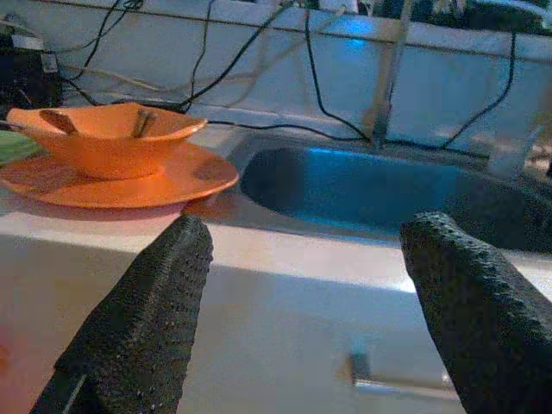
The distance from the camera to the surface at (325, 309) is 24.5 centimeters.
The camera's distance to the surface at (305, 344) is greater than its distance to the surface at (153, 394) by 19.5 centimeters.
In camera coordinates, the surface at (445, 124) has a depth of 69.6 centimeters.
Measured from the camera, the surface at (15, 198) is 29.7 centimeters away.
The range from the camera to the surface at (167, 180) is 36.8 centimeters.
